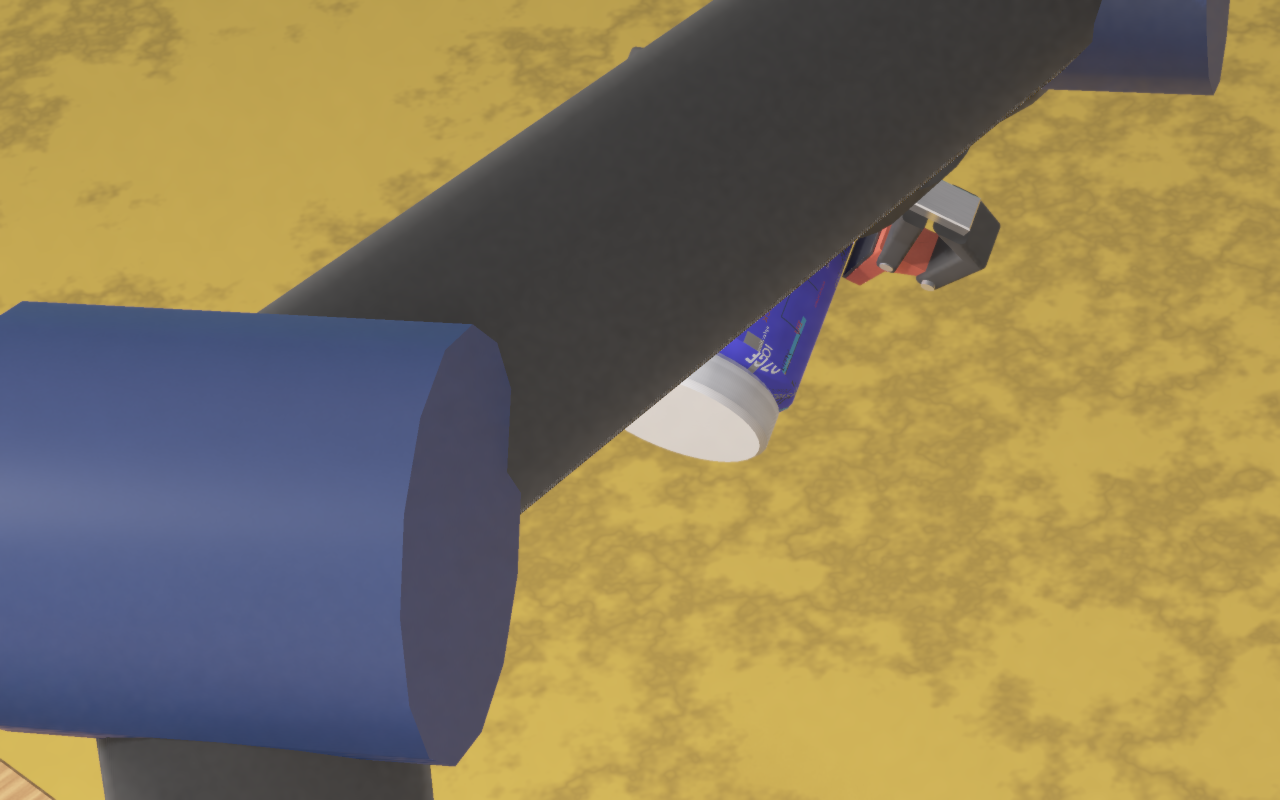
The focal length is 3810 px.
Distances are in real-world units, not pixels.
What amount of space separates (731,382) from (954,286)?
1467 millimetres

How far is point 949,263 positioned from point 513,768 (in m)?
1.182

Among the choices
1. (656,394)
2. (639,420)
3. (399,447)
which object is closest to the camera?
(399,447)

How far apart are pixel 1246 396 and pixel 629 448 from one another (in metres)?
0.412

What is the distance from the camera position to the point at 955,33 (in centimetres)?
91.6

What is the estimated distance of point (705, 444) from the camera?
1.235 meters

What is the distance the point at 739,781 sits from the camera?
2.315 meters

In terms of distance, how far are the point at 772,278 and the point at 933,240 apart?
37.4cm

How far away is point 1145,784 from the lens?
7.472 ft

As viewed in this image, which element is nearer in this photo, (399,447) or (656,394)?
(399,447)

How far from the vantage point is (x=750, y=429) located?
1209 mm

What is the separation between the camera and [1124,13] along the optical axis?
3.201ft

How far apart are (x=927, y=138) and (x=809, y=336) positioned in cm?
32.1

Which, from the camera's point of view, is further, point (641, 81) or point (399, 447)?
point (641, 81)

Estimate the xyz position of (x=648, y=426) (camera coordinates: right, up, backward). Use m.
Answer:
(0.003, -0.009, -1.239)

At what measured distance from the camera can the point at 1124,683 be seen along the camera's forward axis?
2343mm

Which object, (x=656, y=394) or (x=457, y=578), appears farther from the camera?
(x=656, y=394)

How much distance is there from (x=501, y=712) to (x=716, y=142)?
1562 mm

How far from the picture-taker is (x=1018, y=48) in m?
0.939

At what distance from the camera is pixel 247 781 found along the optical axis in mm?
744

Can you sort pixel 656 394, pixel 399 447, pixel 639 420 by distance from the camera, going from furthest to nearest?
pixel 639 420 > pixel 656 394 > pixel 399 447

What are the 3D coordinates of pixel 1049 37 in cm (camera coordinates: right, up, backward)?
(10.2, 9.1, -95.2)

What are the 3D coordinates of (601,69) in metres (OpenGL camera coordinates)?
(-0.029, 0.251, -2.893)
